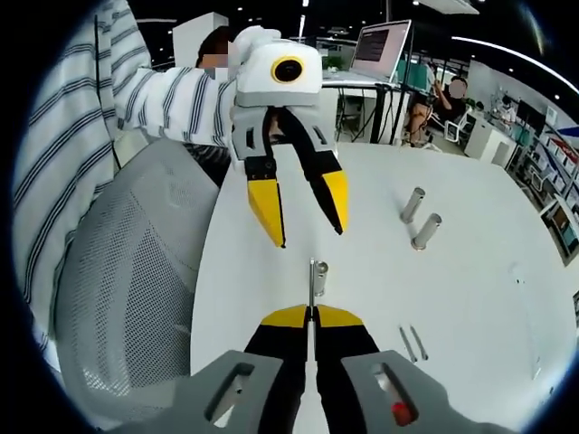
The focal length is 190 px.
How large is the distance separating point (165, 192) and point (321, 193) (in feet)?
0.824

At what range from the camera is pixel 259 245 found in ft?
0.876

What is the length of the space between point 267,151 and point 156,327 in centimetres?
25.0

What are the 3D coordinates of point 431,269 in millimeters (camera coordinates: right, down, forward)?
(192, 72, 231)

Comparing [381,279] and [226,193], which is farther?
[226,193]

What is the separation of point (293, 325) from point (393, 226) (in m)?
0.258

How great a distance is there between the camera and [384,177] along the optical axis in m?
0.375

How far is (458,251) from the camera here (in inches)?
9.72

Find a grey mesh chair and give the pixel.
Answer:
(137,272)

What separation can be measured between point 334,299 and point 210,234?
0.680 feet

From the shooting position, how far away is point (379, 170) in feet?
1.291

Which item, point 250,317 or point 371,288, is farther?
point 371,288

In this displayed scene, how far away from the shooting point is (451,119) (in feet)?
4.738

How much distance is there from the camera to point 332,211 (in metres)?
0.143

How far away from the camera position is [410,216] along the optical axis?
0.924ft

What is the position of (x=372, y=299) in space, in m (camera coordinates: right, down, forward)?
(0.087, 0.096, 0.210)

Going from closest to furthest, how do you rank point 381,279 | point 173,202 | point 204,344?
point 204,344 < point 381,279 < point 173,202

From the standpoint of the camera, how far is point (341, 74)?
51.0 centimetres
